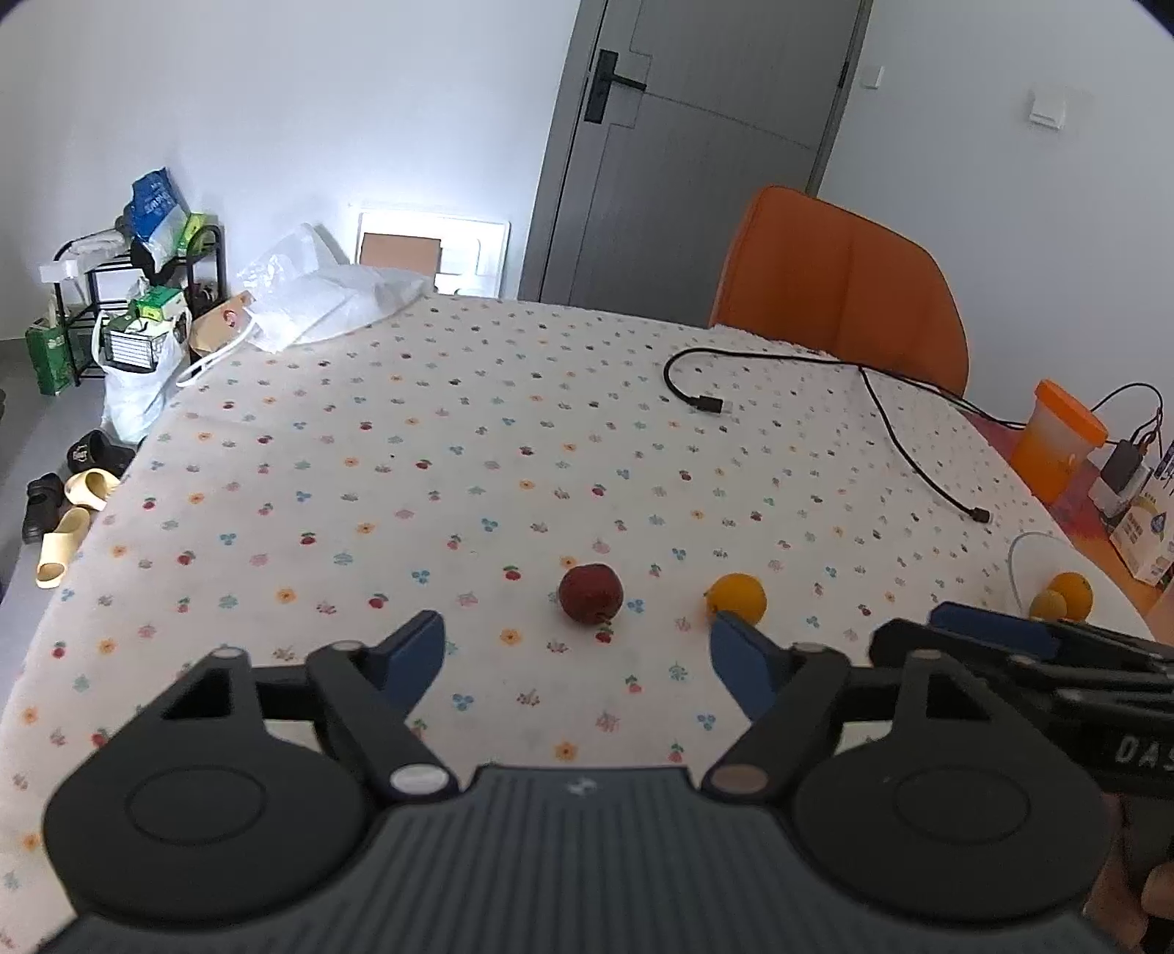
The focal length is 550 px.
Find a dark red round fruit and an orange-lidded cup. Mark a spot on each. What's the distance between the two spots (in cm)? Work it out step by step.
Dark red round fruit: pixel (588, 591), depth ~ 20.1 cm
Orange-lidded cup: pixel (1049, 465), depth ~ 40.9 cm
Gap across the image ~ 48.5 cm
Depth gap = 40.9 - 20.1 = 20.8 cm
Straight-line distance = sqrt(gap across the image**2 + depth gap**2) = sqrt(48.5**2 + 20.8**2) = 52.8 cm
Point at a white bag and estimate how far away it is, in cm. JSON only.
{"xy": [136, 398], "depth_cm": 111.7}
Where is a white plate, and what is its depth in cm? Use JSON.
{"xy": [1037, 558], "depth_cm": 27.3}
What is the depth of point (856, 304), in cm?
72.6
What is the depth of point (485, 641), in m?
0.20
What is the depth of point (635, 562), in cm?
24.3
